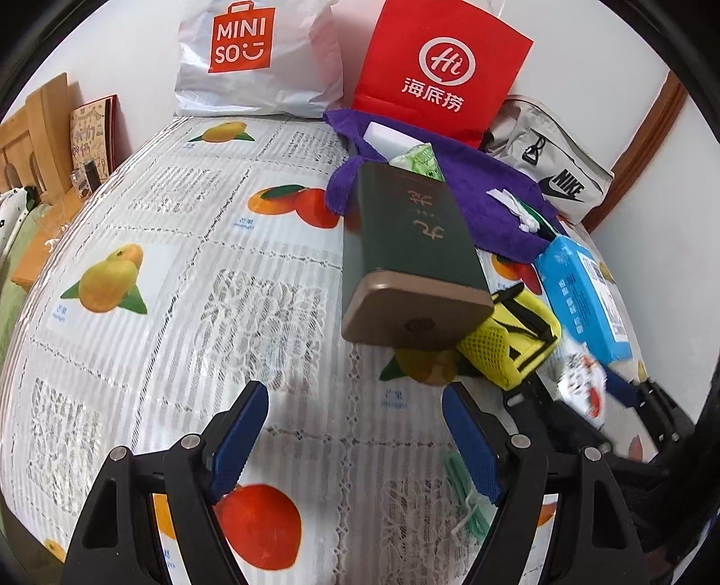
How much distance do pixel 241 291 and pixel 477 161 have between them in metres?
0.412

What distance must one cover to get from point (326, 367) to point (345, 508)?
8.4 cm

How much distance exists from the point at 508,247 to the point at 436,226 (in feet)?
0.505

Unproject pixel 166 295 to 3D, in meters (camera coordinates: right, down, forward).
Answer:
(-0.126, -0.012, 0.154)

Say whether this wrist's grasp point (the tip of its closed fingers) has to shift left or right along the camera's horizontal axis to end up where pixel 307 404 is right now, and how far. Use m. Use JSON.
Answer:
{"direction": "left", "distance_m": 0.027}

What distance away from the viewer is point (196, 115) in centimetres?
28.1

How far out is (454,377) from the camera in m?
0.183

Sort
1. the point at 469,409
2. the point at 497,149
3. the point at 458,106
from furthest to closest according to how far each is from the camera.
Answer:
1. the point at 497,149
2. the point at 458,106
3. the point at 469,409

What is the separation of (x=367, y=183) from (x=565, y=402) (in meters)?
0.191

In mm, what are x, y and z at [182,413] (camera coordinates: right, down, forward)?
(-96, 56, 124)

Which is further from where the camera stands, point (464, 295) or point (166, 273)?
point (166, 273)

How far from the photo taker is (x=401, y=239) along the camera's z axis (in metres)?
0.146

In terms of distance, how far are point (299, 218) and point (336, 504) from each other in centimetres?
20.8

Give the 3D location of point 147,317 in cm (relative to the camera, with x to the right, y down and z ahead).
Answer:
(-13.5, 0.3, 14.3)

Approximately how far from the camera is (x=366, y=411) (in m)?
0.155

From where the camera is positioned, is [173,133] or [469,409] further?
[173,133]

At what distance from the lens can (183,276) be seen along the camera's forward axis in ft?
0.540

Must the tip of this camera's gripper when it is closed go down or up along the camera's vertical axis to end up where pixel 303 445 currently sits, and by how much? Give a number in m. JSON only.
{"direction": "down", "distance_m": 0.037}

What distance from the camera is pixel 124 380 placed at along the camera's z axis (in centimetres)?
11.9

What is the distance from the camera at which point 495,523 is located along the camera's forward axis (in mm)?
45

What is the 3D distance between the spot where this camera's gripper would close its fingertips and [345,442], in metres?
0.040

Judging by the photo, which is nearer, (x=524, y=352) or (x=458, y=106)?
(x=524, y=352)

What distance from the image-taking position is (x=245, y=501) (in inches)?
4.39

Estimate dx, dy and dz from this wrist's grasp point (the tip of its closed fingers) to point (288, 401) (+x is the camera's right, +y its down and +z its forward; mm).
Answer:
(-37, 15, 16)

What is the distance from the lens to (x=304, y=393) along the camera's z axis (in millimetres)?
151

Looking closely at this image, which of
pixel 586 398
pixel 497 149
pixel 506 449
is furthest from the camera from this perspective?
pixel 497 149

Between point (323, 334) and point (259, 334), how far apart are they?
0.131ft
